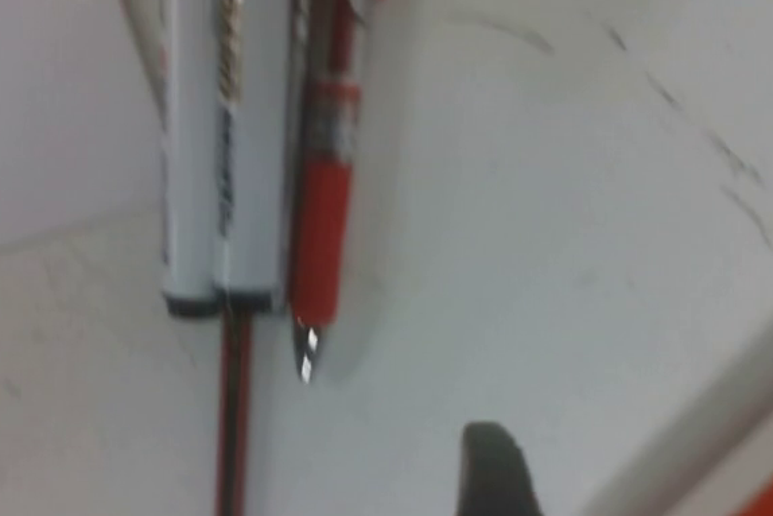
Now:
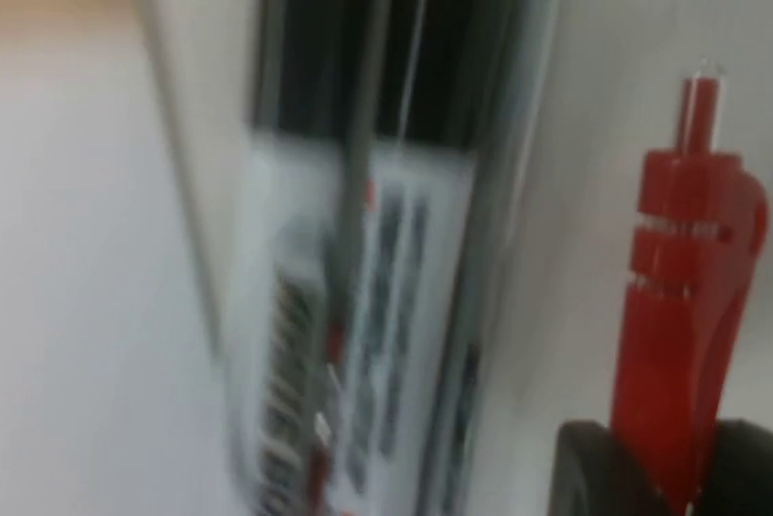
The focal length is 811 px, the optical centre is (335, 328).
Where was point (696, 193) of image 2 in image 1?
out of view
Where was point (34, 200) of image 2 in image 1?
out of view
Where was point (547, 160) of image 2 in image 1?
out of view
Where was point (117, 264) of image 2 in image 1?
out of view
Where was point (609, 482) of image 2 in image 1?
on the gripper
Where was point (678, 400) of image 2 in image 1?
out of view
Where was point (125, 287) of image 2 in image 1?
out of view
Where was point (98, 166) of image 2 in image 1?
out of view
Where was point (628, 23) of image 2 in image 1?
out of view
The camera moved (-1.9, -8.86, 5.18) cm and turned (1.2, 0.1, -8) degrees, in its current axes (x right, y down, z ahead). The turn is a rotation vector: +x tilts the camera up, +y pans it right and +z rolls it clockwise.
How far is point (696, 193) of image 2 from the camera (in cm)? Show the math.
In image 1: out of view, so can't triangulate
Depth by eye ≈ 10.1 cm
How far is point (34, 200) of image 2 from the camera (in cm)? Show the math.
In image 1: out of view, so can't triangulate
Depth by eye ≈ 15.3 cm
